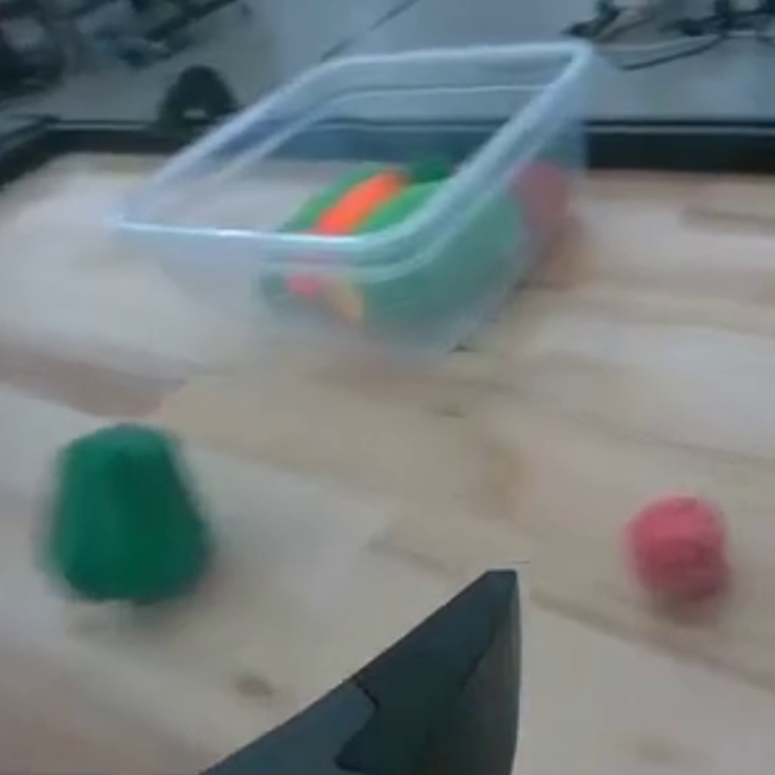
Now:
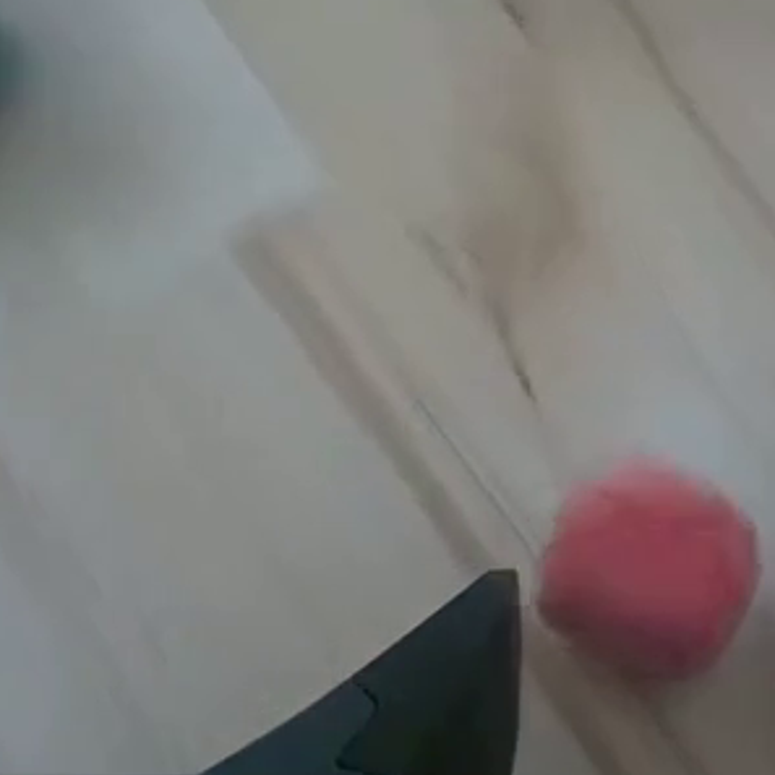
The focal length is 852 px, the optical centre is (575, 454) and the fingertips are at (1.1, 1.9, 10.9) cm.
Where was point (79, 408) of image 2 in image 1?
[325, 648]
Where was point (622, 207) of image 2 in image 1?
[537, 446]
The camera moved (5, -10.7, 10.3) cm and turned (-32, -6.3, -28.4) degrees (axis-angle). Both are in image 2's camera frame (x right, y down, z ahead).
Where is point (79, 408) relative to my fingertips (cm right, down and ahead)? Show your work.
Match in image 1: (325, 648)
Lens distortion: small
Corrected for the turn = (325, 648) rotated by (32, 6.3, 28.4) degrees = (467, 50)
Parallax in x = 467 - 79 = 388 px
Pixels from centre = 467 - 575 = -108 px
Depth = (focal length * move right - pixels from centre * move ahead) / parallax = (852 * 5 - (-108) * 10.3) / 388 = (4260 - (-1112.4)) / 388 = 5372.4 / 388 = 13.8 cm
Right of the camera = (x - centre x) * depth / focal length = (79 - 575) * 13.8 / 852 = -8.0 cm
Down from the camera = (y - centre y) * depth / focal length = (408 - 454) * 13.8 / 852 = -0.7 cm
Offset = (right, down, depth) - fingertips = (-8.0, -0.7, 13.8) - (1.1, 1.9, 10.9) = (-9.1, -2.6, 2.9) cm
Is that point where the fingertips would close? no
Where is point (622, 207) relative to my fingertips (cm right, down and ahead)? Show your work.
Match in image 1: (537, 446)
Lens distortion: small
Corrected for the turn = (537, 446) rotated by (32, 6.3, 28.4) degrees = (775, -63)
Parallax in y = -63 - 207 = -270 px
Pixels from centre = -63 - 454 = -517 px
Depth = (focal length * move down - pixels from centre * move ahead) / parallax = (852 * (-10.7) - (-517) * 10.3) / (-270) = (-9116.4 - (-5325.1)) / (-270) = -3791.3 / (-270) = 14.0 cm
Right of the camera = (x - centre x) * depth / focal length = (622 - 575) * 14.0 / 852 = 0.8 cm
Down from the camera = (y - centre y) * depth / focal length = (207 - 454) * 14.0 / 852 = -4.1 cm
Offset = (right, down, depth) - fingertips = (0.8, -4.1, 14.0) - (1.1, 1.9, 10.9) = (-0.3, -6.0, 3.1) cm
Is that point where the fingertips would close? no
